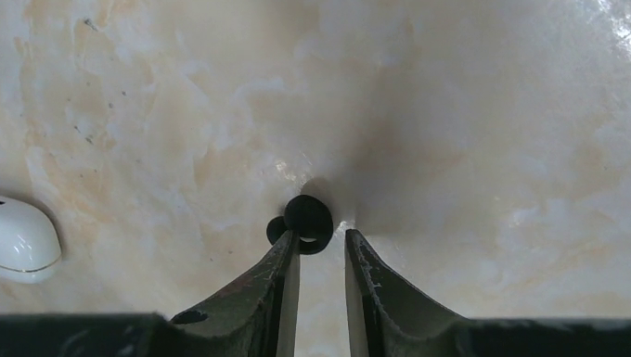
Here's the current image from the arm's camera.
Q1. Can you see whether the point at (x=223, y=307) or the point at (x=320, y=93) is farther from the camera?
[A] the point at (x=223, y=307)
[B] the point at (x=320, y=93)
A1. [B] the point at (x=320, y=93)

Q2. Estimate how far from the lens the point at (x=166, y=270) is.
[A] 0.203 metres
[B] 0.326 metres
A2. [A] 0.203 metres

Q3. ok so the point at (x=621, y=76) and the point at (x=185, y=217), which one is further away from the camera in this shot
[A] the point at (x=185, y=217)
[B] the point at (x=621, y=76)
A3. [A] the point at (x=185, y=217)

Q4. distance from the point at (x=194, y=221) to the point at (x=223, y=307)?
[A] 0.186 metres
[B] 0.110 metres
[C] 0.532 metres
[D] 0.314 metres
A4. [B] 0.110 metres

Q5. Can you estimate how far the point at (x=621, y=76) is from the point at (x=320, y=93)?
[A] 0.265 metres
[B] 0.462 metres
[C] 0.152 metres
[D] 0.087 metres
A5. [D] 0.087 metres

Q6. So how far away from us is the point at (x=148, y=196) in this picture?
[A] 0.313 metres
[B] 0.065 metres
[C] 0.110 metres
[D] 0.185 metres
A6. [D] 0.185 metres

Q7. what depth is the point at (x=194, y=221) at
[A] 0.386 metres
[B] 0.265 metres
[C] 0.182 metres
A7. [C] 0.182 metres

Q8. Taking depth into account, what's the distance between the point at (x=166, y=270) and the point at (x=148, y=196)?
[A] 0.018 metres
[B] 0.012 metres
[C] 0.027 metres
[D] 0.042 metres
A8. [D] 0.042 metres

